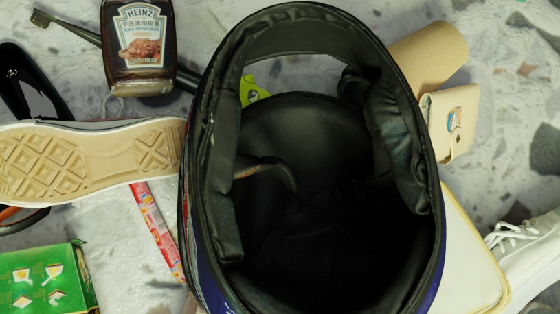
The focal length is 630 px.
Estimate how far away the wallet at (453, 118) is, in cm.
70.7
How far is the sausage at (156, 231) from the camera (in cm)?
69.8
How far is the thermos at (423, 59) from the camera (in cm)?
71.1
